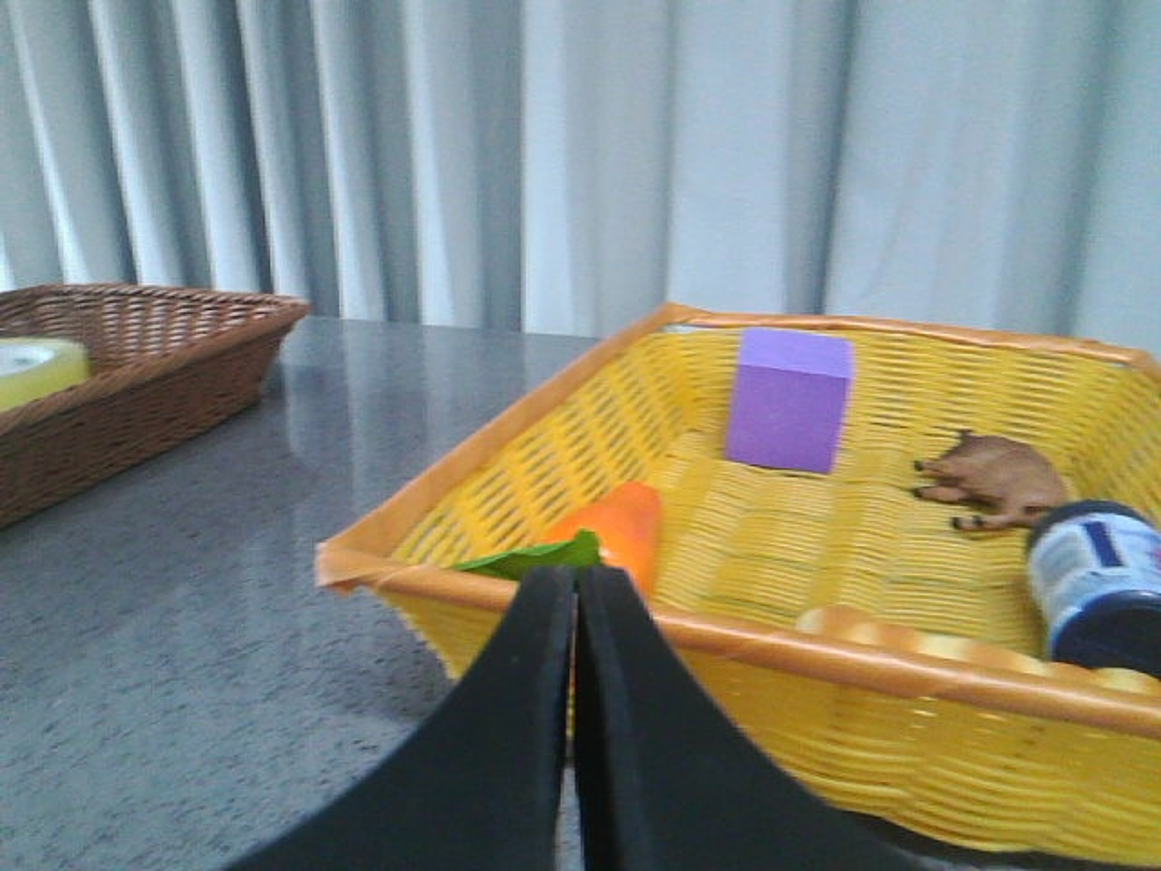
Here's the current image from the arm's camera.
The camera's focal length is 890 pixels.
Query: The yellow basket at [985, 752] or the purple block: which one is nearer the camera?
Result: yellow basket
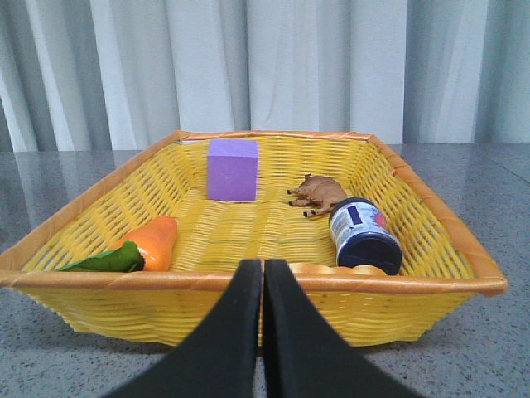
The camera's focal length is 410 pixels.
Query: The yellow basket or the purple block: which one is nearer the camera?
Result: yellow basket
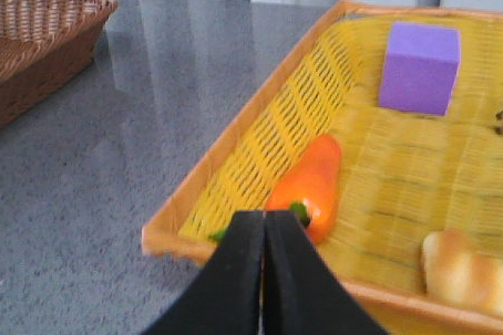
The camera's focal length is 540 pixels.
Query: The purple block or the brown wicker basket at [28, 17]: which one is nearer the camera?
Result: purple block
